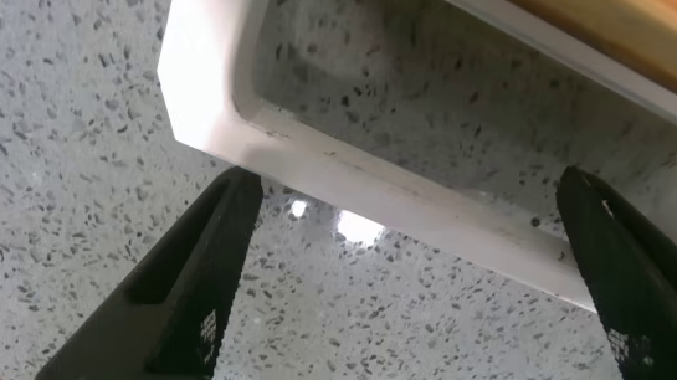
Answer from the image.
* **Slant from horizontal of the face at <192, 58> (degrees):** 2
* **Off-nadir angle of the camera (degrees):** 23
